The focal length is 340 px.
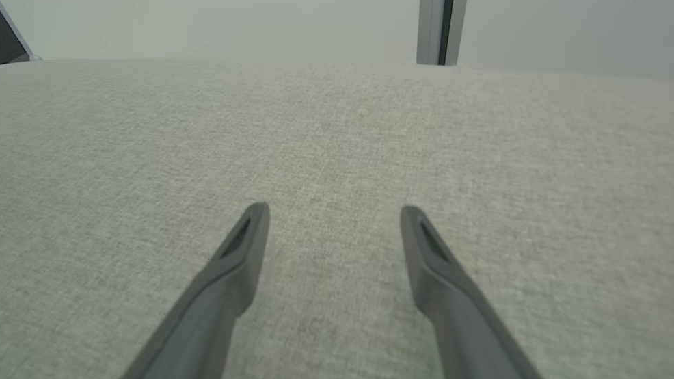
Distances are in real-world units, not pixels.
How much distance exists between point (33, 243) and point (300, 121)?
135 mm

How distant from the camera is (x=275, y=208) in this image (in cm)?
13.7

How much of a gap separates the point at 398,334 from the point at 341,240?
0.04 meters

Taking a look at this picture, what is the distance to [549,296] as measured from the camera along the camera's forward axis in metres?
0.10

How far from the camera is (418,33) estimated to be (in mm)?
512

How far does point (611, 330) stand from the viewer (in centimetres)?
8.9

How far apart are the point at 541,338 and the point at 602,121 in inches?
5.48

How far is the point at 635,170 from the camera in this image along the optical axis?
0.451 ft

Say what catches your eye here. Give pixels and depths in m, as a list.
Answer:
- vertical post (443, 7): 0.488 m

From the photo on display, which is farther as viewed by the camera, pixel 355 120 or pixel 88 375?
pixel 355 120

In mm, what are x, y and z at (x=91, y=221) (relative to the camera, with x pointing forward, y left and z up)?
(142, 106, -14)

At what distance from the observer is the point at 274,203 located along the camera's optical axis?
139mm

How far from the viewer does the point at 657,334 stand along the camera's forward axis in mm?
87

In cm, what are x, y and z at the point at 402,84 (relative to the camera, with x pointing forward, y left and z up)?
(22.8, -4.5, 7.1)

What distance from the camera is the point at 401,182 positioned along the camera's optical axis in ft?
0.47

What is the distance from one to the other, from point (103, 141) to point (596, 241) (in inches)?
9.65

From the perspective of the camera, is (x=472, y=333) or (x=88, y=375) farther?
(x=88, y=375)

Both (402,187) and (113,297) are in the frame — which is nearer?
(113,297)
